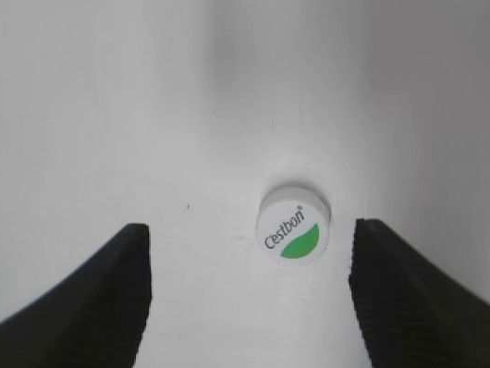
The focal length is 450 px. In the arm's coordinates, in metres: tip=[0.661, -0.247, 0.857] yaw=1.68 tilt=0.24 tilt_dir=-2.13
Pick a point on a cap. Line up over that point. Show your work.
Cap: pixel (293, 224)
Where the gripper would land: (283, 171)
Gap right in the picture: about 0.006 m
Gap up in the picture: about -0.020 m
Picture right, in the arm's axes = (cos(yaw), sin(yaw)) = (cos(1.68), sin(1.68)) = (-0.109, 0.994)
Picture up, in the arm's axes = (-sin(yaw), cos(yaw)) = (-0.994, -0.109)
Move = gap right * picture right + gap up * picture up = 0.006 * (-0.109, 0.994) + (-0.020) * (-0.994, -0.109) = (0.019, 0.008) m
New position = tip + move = (0.661, -0.247) + (0.019, 0.008) = (0.680, -0.239) m
Length of the move = sqrt(0.019^2 + 0.008^2) = 0.021 m
Already lined up (within 0.02 m)? 0.021 >= 0.02, so no
